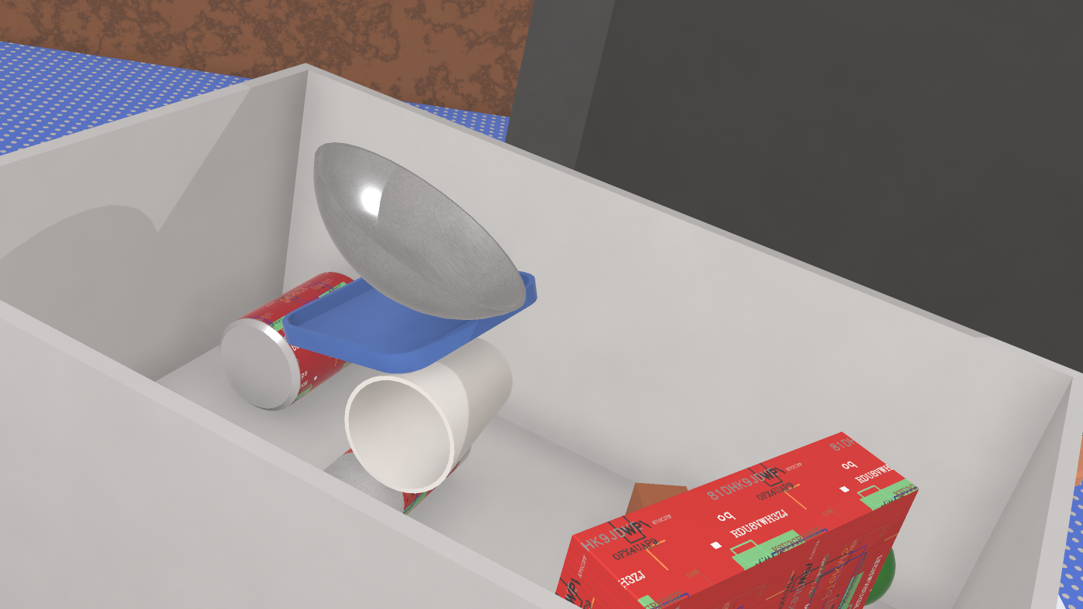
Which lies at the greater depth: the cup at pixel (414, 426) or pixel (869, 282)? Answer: I'd go with pixel (869, 282).
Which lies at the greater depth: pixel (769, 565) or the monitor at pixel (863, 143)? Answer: I'd go with the monitor at pixel (863, 143).
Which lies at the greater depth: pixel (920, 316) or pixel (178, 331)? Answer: I'd go with pixel (178, 331).
